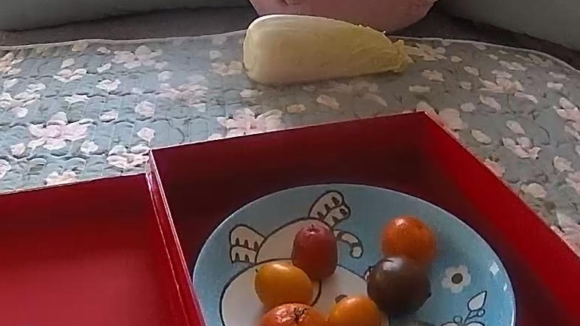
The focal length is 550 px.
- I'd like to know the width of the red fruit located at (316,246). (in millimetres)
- approx. 31mm
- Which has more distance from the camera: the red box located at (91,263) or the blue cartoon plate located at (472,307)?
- the red box
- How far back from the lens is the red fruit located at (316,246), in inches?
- approx. 14.0in
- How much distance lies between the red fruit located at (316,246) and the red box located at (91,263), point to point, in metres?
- approx. 0.160m
